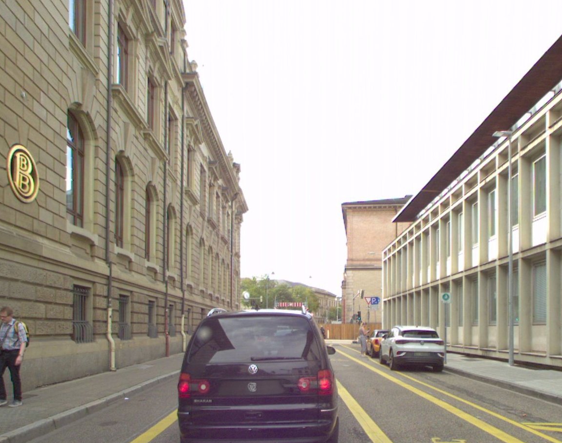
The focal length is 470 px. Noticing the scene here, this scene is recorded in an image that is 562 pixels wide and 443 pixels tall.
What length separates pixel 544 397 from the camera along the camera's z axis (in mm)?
10013

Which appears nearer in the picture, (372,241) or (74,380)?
(74,380)

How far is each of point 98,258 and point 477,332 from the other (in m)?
17.0

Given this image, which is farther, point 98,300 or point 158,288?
point 158,288

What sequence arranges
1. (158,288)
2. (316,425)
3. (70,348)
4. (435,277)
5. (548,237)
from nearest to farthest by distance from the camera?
(316,425) → (70,348) → (548,237) → (158,288) → (435,277)

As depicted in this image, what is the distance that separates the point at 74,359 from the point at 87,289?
2.54m

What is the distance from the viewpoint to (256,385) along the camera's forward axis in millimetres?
4584

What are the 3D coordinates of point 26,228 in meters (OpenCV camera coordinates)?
(-5.67, 0.20, 10.80)

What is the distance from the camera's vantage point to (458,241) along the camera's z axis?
2548 cm

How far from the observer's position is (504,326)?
1879 centimetres

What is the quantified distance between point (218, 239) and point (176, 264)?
14.3 m

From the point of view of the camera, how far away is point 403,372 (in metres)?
15.2

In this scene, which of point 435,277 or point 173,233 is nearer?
point 173,233

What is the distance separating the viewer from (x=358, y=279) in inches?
2523

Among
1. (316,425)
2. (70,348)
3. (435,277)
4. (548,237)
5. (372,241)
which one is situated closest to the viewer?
(316,425)

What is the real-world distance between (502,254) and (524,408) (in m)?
11.9

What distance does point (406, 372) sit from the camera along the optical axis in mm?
15541

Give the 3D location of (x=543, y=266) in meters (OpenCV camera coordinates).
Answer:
(9.26, 1.62, 16.74)

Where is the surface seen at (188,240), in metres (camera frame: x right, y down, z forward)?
(-5.69, 1.29, 29.77)

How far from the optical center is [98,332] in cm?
1410

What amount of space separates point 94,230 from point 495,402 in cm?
1212

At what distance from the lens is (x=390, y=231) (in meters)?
65.1

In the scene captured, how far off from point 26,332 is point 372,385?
800 centimetres
